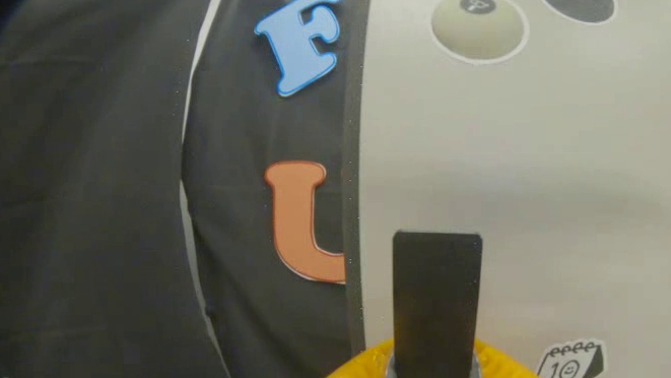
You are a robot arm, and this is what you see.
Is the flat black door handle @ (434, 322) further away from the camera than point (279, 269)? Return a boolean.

false

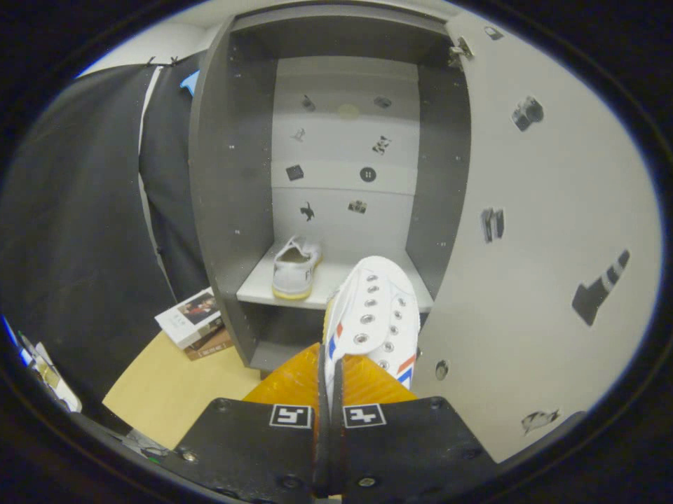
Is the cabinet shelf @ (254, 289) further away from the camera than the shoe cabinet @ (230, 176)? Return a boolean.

true

